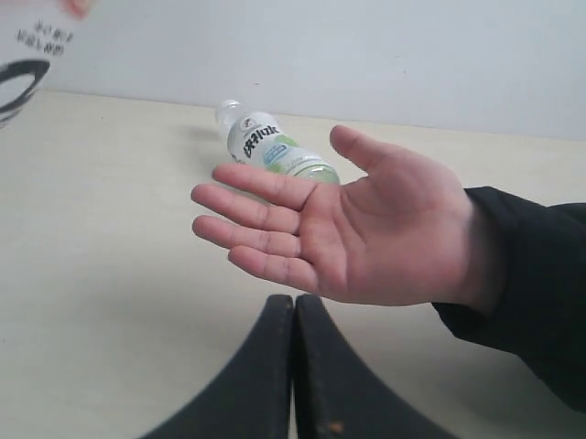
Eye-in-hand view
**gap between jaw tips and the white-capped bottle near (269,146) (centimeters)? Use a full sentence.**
The Euclidean distance from the gripper fingertips to the white-capped bottle near (269,146) is 32.0cm.

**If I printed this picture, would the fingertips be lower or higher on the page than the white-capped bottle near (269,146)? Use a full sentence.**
In the picture, the fingertips appear lower than the white-capped bottle near (269,146).

